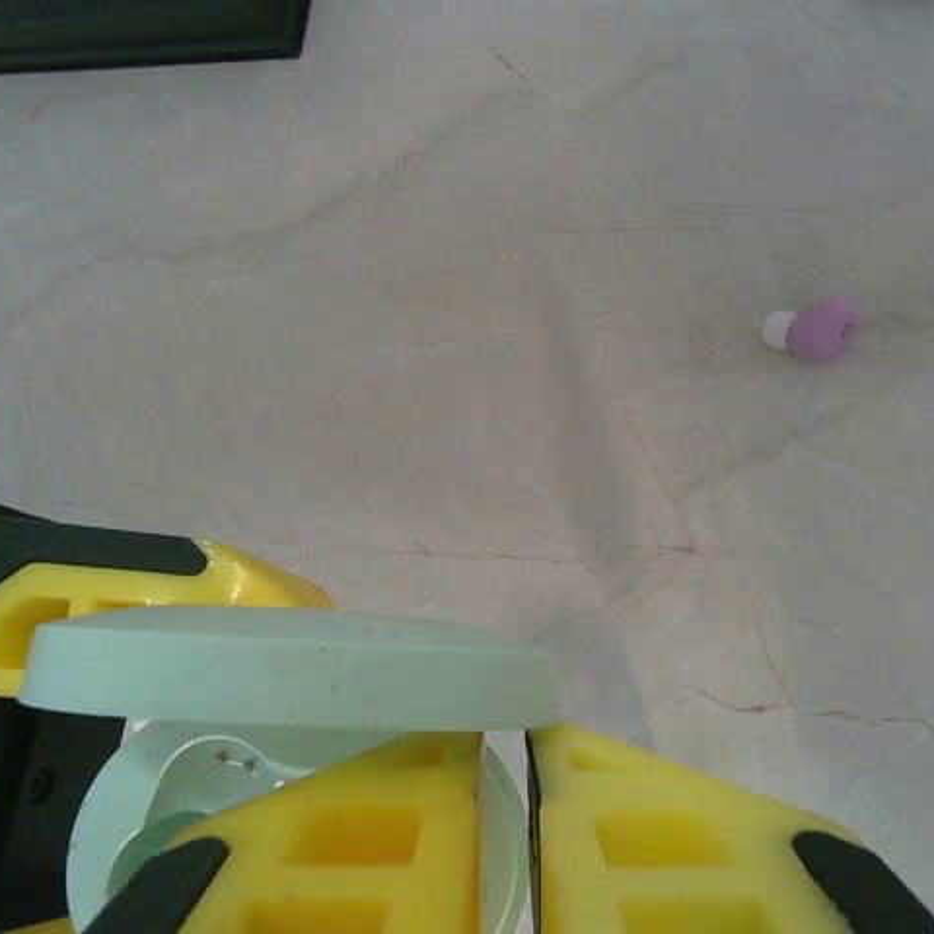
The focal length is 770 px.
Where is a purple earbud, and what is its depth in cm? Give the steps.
Location: (816, 331)
Edges: (807, 309), (824, 363)
Size in pixels = √((824 - 807)² + (363 - 309)²) = 57 px
Real size ≈ 1.8 cm
Distance = focal length × real size / size in pixels = 770 × 1.8 / 57 = 24.3 cm
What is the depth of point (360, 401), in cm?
30.5
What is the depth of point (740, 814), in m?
0.07
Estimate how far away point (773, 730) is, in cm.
23.9
